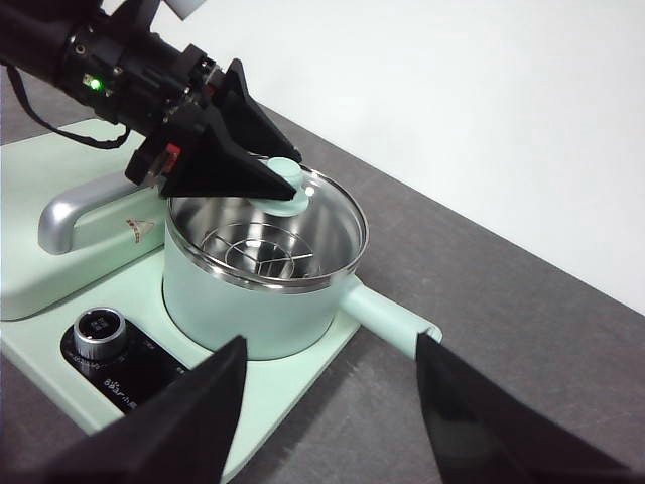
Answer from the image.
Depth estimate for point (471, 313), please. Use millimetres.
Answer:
Approximately 557 mm
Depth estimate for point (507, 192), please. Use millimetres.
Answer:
Approximately 684 mm
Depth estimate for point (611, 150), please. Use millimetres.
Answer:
Approximately 593 mm
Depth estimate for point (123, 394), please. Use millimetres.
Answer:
Approximately 310 mm
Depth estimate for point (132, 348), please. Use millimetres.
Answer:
Approximately 337 mm
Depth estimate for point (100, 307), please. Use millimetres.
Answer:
Approximately 333 mm
